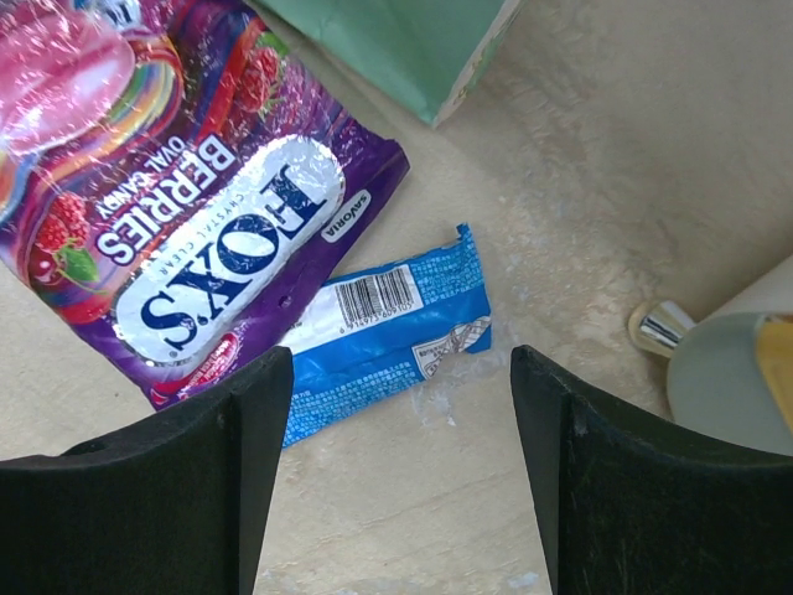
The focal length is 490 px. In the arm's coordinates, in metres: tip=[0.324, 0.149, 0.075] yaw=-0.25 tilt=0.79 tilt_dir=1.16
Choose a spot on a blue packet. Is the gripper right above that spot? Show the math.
Blue packet: at (376, 334)
Going straight down, the gripper lands at: (385, 332)
Offset right in the picture ≈ -0.004 m
Offset up in the picture ≈ 0.000 m
Picture right, in the arm's axes = (cos(yaw), sin(yaw)) = (cos(-0.25), sin(-0.25)) = (0.969, -0.247)
Picture up, in the arm's axes = (-sin(yaw), cos(yaw)) = (0.247, 0.969)
Move = offset right × picture right + offset up × picture up = -0.004 × (0.969, -0.247) + 0.000 × (0.247, 0.969) = (-0.004, 0.001) m
Target = tip + move = (0.324, 0.149) + (-0.004, 0.001) = (0.320, 0.150) m
Length of the move = √((-0.004)² + 0.001²) = 0.004 m
Lined up (within 0.02 m)? 0.004 < 0.02, so yes
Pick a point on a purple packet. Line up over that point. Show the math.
Purple packet: at (188, 185)
Going straight down, the gripper lands at: (385, 332)
Offset right in the picture ≈ -0.066 m
Offset up in the picture ≈ 0.054 m
Picture right, in the arm's axes = (cos(yaw), sin(yaw)) = (cos(-0.25), sin(-0.25)) = (0.969, -0.247)
Picture up, in the arm's axes = (-sin(yaw), cos(yaw)) = (0.247, 0.969)
Move = offset right × picture right + offset up × picture up = -0.066 × (0.969, -0.247) + 0.054 × (0.247, 0.969) = (-0.051, 0.069) m
Target = tip + move = (0.324, 0.149) + (-0.051, 0.069) = (0.273, 0.218) m
Length of the move = √((-0.051)² + 0.069²) = 0.086 m
Lined up already (within 0.02 m)? 0.086 ≥ 0.02, so no
